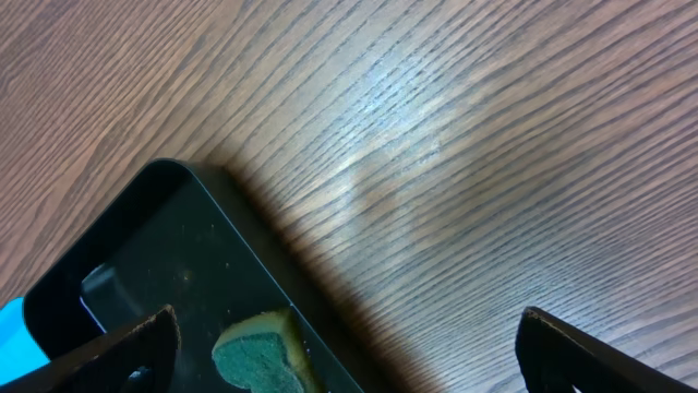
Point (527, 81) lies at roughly 18.4 centimetres from the camera.
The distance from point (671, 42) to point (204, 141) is 26.0 centimetres.
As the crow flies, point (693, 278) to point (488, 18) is 17.1 centimetres.
